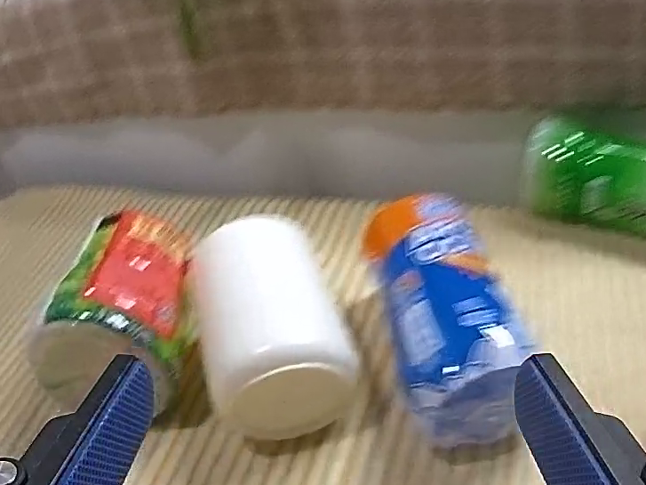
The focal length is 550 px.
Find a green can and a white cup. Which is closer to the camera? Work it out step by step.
Green can: pixel (584, 173), depth ≈ 31.9 cm
White cup: pixel (278, 351), depth ≈ 22.1 cm
Compare the depths: 22.1 < 31.9
Closer: white cup
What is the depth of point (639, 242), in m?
0.33
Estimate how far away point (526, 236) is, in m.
0.35
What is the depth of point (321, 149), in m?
0.43
